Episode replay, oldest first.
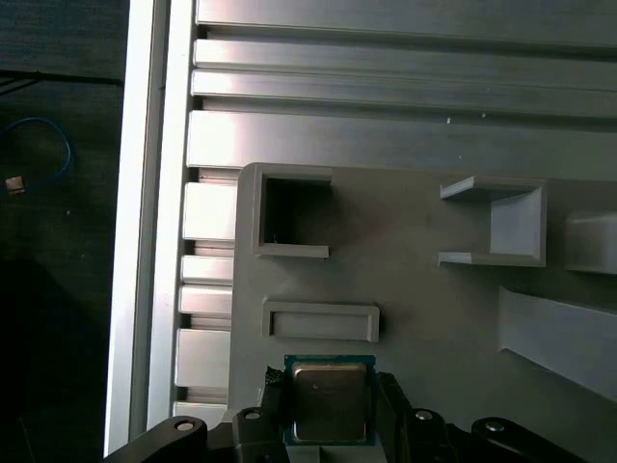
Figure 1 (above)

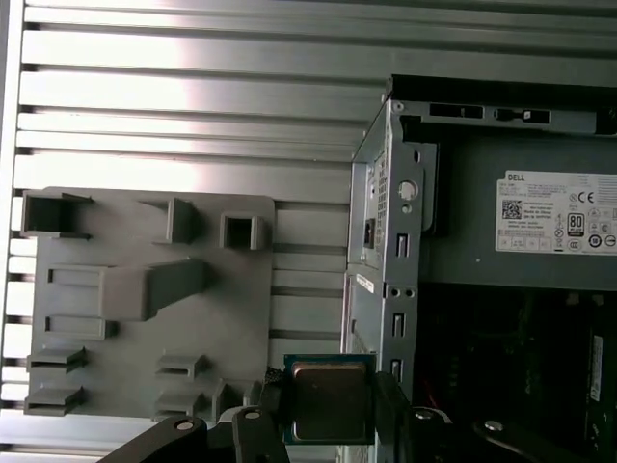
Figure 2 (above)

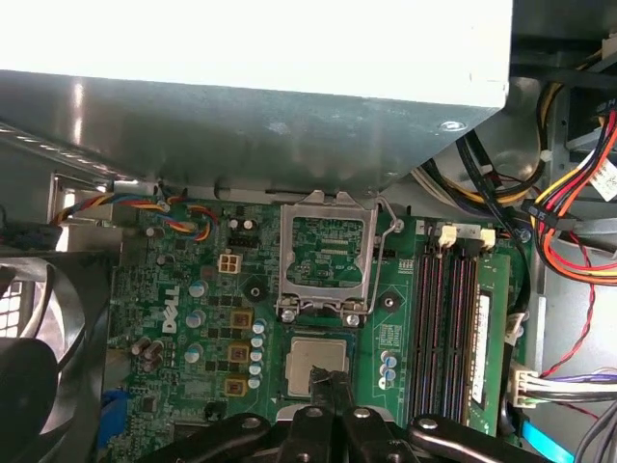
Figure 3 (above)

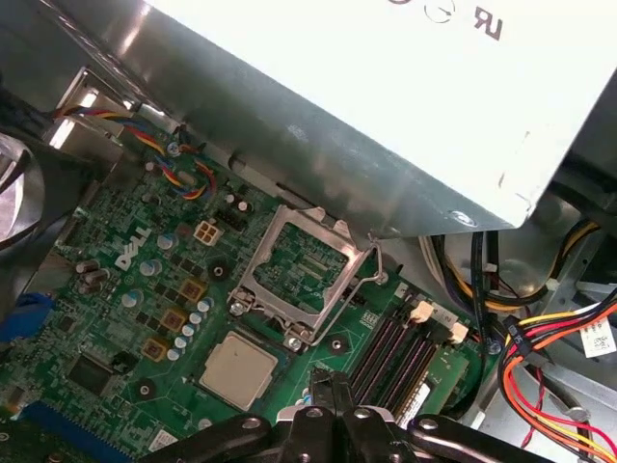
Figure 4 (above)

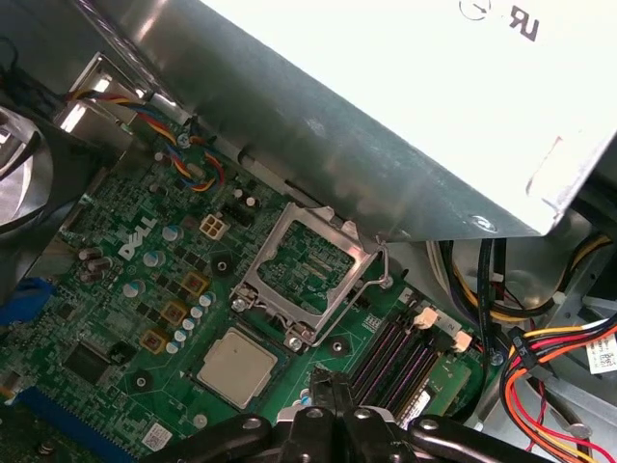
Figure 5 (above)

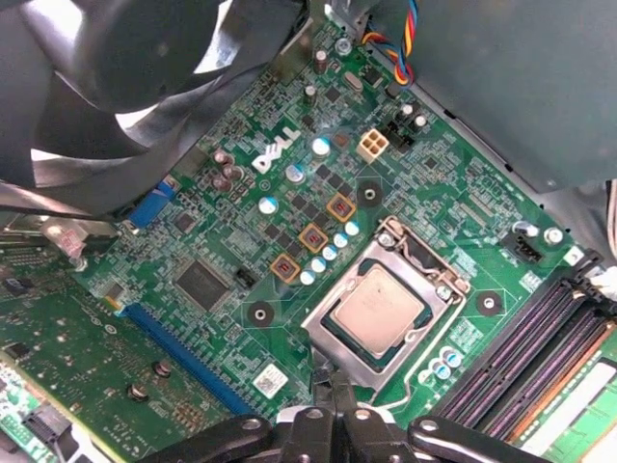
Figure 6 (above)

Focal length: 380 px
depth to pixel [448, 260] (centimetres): 17.9
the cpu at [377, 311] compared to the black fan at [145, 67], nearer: black fan
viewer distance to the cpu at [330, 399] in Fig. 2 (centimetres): 15.0
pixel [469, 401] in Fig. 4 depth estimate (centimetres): 19.7
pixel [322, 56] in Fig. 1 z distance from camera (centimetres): 21.0
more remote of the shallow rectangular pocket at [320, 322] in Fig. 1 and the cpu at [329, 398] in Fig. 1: shallow rectangular pocket
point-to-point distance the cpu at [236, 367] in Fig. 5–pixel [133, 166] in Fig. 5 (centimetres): 11.9
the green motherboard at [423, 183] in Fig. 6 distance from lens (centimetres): 18.0
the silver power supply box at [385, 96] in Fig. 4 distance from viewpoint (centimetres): 6.8
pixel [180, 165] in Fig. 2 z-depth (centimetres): 35.8
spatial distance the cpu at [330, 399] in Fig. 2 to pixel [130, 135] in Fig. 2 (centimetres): 31.8
